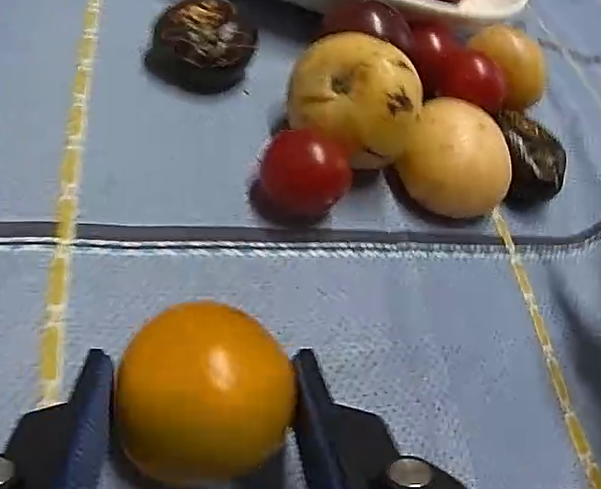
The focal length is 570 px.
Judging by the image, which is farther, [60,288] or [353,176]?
[353,176]

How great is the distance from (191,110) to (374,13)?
8.1 cm

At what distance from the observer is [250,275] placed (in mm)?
160

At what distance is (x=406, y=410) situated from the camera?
0.15 m

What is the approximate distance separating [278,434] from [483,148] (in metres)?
0.13

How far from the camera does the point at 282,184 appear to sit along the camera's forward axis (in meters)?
0.16

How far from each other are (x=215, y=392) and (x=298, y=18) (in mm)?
208

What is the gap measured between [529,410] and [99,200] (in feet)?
0.49

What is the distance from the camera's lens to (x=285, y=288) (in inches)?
6.38

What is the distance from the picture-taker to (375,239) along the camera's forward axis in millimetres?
186

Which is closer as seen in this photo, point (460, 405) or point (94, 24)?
point (460, 405)

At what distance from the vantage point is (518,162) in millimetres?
214

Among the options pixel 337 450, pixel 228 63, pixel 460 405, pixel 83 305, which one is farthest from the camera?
pixel 228 63

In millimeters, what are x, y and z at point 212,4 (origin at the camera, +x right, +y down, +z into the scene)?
(-31, -91, 199)

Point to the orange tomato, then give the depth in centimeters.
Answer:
[205,391], 9.5 centimeters

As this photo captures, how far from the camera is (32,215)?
0.480 feet

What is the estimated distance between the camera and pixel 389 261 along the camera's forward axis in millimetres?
182

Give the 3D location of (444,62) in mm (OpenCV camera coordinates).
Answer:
(60, -72, 217)
